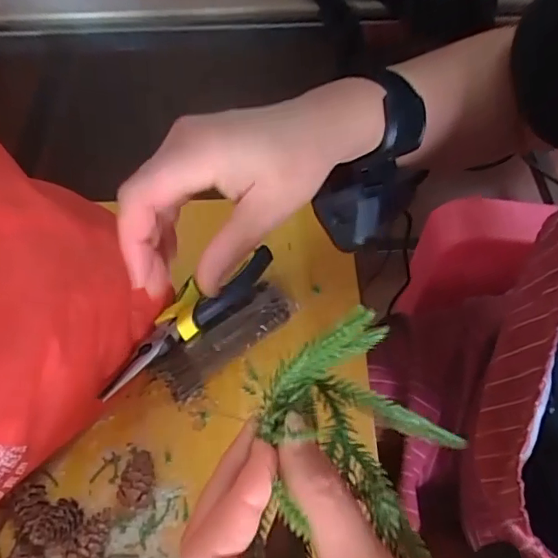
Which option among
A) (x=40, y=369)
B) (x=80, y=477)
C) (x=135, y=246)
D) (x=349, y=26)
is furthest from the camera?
(x=349, y=26)

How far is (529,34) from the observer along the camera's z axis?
0.333 meters

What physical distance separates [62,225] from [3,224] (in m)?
0.035

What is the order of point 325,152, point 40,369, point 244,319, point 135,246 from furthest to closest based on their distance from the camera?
point 244,319 → point 40,369 → point 325,152 → point 135,246

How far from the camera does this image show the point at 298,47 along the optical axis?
59.1cm

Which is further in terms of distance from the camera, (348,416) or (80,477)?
(80,477)

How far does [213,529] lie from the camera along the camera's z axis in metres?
0.162

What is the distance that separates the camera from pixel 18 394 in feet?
0.941

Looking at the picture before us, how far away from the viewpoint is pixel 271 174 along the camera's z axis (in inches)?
9.78

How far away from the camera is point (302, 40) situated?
1.928ft

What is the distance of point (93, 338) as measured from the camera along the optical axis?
33.2 cm

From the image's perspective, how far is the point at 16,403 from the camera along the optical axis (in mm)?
284

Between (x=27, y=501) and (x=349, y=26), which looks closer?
(x=27, y=501)

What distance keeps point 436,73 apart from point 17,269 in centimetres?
28.1

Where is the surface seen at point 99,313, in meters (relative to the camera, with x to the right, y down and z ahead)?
(-0.114, 0.022, 0.338)

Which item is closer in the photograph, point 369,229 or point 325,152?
point 325,152

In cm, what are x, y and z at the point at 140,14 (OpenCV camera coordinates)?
(-15.1, -29.0, 58.3)

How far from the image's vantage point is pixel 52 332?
316 millimetres

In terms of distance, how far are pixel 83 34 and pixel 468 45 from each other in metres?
0.420

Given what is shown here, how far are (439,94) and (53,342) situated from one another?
27.3cm

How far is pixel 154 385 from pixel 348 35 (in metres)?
0.430

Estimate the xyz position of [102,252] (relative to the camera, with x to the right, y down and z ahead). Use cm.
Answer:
(-12.0, -1.8, 36.2)

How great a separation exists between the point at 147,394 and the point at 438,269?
0.900 feet
